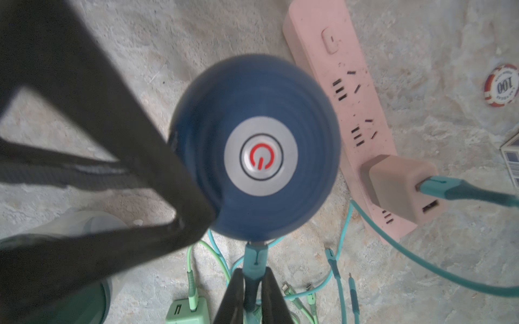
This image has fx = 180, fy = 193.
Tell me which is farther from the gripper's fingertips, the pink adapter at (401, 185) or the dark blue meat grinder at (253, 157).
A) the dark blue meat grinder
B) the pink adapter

B

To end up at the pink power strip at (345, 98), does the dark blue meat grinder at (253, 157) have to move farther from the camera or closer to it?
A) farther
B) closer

A

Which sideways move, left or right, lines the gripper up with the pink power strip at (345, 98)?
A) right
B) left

A

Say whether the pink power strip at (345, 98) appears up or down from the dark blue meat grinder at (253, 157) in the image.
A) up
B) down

A

